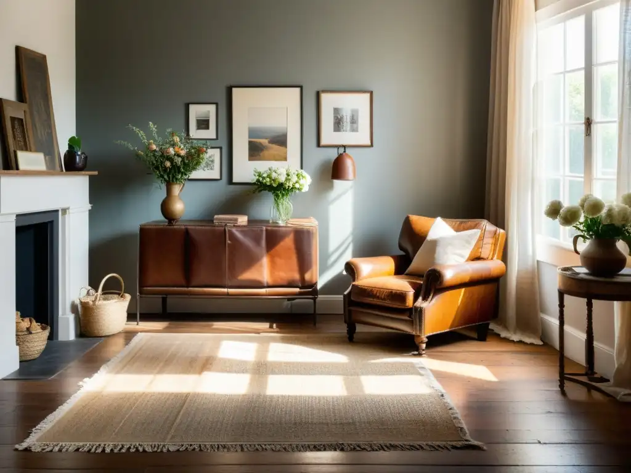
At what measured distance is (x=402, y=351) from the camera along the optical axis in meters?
4.70

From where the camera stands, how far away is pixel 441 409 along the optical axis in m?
3.44

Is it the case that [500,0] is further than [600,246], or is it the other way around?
[500,0]

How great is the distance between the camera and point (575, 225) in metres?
3.82

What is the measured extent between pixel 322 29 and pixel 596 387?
3719 mm

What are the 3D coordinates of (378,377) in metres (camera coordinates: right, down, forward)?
(0.38, 0.86, 4.02)

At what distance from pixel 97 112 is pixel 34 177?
1540 mm

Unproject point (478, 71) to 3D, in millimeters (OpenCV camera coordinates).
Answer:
(1448, -1464, 5855)

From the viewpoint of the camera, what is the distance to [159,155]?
5500 mm

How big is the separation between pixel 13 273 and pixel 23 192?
21.1 inches

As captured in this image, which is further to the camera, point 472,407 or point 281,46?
point 281,46

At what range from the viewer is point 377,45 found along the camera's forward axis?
19.2ft

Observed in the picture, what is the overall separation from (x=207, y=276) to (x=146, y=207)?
1023 millimetres

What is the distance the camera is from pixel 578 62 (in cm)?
461

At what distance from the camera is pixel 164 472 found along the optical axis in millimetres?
2707

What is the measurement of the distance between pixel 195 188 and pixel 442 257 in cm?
234

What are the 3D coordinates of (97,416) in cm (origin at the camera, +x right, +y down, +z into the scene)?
(-110, 91, 332)

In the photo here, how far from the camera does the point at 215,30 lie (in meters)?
5.83

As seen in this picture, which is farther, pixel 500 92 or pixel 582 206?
pixel 500 92

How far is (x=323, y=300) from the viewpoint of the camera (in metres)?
5.97

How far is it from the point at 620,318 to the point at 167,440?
8.38ft
